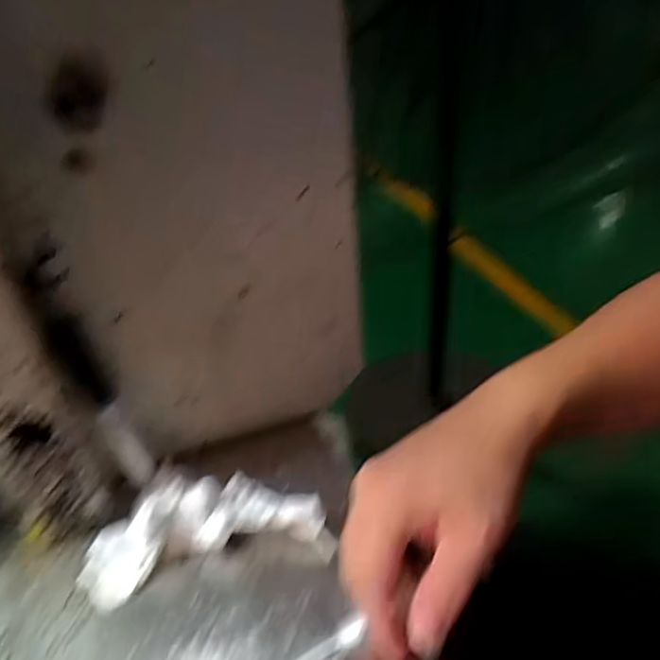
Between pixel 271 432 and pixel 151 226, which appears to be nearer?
pixel 151 226

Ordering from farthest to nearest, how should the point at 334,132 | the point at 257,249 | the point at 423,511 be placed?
the point at 257,249
the point at 334,132
the point at 423,511

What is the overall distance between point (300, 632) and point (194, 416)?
15.9 centimetres

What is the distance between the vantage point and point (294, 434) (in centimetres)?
47.1

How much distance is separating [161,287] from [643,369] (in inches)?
10.80

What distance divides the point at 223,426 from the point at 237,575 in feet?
0.35

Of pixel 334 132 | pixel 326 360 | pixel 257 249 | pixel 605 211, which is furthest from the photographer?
pixel 605 211

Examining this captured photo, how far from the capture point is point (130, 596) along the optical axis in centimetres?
36.6

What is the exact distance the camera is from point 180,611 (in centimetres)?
36.1

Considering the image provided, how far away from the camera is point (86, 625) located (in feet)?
1.16

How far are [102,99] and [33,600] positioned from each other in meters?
0.29

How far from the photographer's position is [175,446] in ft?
1.44

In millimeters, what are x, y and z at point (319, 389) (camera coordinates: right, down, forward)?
(-8, 43, 455)

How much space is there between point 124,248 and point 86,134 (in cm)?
6.6

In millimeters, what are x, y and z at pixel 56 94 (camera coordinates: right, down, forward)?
(-127, -110, 290)

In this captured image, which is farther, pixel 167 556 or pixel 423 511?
pixel 167 556

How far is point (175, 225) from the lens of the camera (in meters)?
0.35

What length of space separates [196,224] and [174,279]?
0.128 ft

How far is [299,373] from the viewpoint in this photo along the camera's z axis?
443 mm

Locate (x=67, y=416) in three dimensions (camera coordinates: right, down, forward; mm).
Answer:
(-148, 49, 353)

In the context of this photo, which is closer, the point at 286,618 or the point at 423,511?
the point at 423,511

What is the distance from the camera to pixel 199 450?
45.1cm

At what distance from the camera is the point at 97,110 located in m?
0.30
